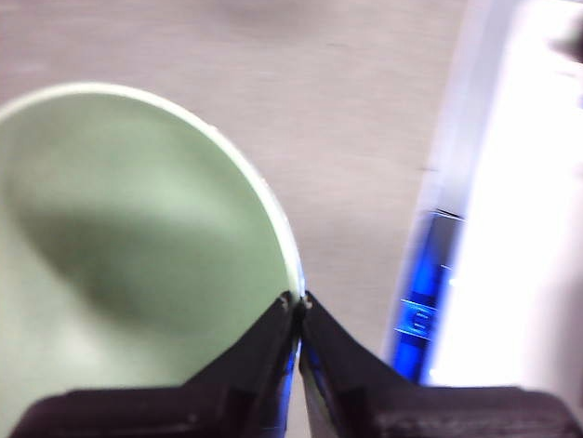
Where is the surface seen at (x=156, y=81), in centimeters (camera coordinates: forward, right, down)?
(46.0, -14.6, -14.9)

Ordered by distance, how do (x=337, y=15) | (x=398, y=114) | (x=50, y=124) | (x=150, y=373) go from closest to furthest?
(x=50, y=124) < (x=150, y=373) < (x=398, y=114) < (x=337, y=15)

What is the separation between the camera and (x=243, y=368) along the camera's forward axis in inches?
3.35

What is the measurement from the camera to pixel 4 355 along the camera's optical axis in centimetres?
17.0

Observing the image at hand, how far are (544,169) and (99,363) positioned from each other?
415 mm

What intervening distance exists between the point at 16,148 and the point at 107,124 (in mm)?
34

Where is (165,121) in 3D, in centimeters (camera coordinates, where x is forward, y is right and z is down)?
(15.5, -4.6, -3.6)

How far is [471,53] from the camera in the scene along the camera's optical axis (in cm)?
44.0

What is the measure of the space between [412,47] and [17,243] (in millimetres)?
409

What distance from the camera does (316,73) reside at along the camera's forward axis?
0.448 m

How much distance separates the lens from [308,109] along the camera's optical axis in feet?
1.447

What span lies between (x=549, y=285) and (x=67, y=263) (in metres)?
0.394

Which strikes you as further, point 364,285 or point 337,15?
point 337,15

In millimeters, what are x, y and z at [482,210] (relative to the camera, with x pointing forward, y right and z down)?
(408, 184, -8)

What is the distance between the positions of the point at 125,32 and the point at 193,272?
15.99 inches

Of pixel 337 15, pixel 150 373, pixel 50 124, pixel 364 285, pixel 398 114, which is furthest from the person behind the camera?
pixel 337 15

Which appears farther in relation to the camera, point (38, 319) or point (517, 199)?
point (517, 199)

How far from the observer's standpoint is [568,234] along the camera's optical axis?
39.6 cm

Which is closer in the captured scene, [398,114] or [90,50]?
[398,114]

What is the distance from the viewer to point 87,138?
159mm

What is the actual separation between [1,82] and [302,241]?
0.384 metres

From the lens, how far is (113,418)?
53 millimetres

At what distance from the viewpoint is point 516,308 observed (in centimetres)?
38.7
